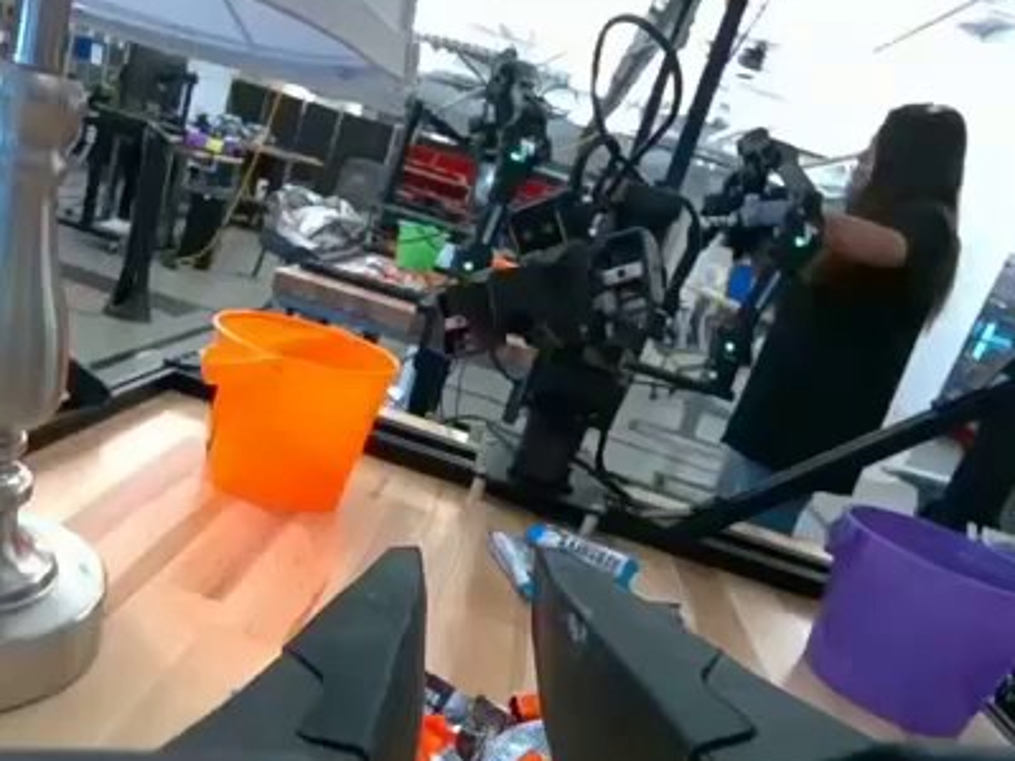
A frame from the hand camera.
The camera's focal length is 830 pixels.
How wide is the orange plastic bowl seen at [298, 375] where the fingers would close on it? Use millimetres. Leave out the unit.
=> 117
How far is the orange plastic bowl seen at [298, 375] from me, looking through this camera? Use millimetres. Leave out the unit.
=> 591
